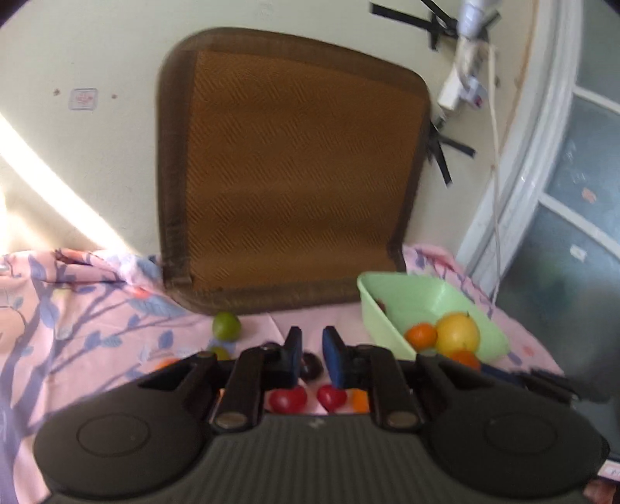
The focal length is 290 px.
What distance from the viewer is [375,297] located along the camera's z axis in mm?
373

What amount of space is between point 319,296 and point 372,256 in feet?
0.476

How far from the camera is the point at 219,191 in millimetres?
323

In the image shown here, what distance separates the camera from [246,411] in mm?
63

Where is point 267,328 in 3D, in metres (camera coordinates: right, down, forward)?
(-0.053, 0.067, 0.306)

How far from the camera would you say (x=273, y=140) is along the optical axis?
12.51 inches

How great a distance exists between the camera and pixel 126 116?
0.766ft

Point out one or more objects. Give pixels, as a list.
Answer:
- wall (47, 163)

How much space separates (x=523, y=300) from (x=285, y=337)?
559 millimetres

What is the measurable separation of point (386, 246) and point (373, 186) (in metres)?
0.126

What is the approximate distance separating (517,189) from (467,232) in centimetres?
16.8

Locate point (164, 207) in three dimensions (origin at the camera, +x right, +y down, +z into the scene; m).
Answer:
(-0.181, -0.071, 0.307)

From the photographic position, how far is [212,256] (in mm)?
361

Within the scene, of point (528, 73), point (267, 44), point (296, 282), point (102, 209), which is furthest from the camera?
point (528, 73)

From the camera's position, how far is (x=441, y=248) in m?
0.561

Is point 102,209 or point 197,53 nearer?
point 197,53

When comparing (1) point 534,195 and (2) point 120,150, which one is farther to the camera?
(1) point 534,195

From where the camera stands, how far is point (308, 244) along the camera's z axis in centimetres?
42.0
